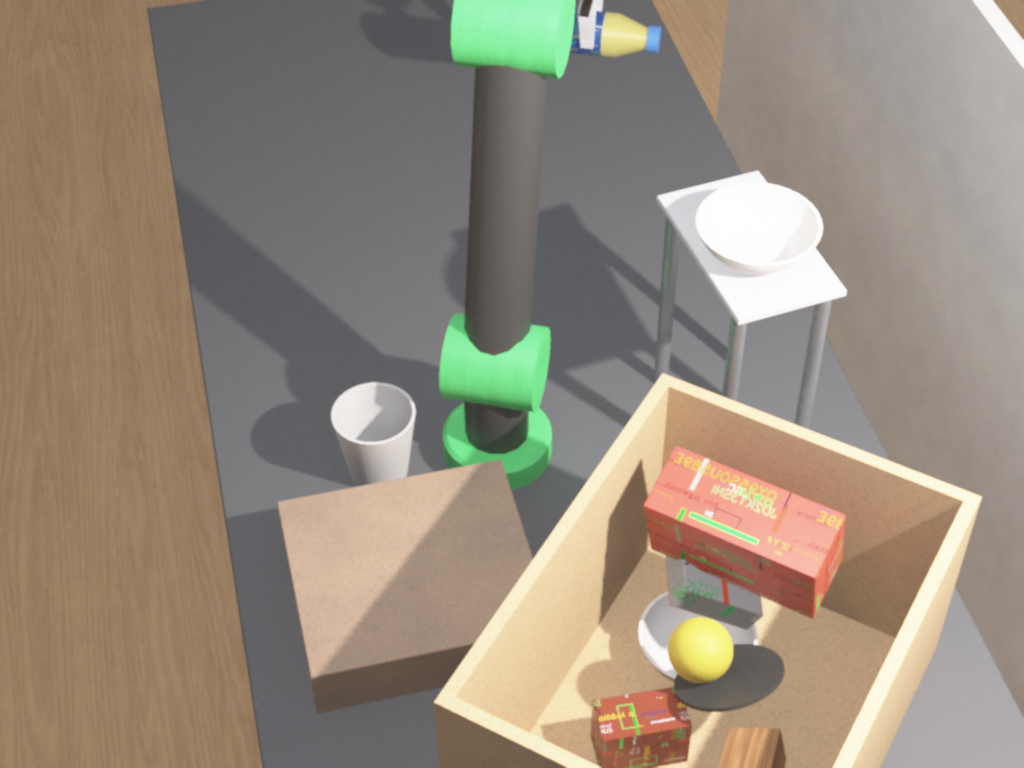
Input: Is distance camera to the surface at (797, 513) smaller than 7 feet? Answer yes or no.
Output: Yes.
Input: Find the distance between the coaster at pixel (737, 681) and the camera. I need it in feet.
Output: 4.8 feet.
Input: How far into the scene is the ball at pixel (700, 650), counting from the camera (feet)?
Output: 4.7 feet.
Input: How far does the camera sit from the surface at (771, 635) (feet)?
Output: 5.2 feet.
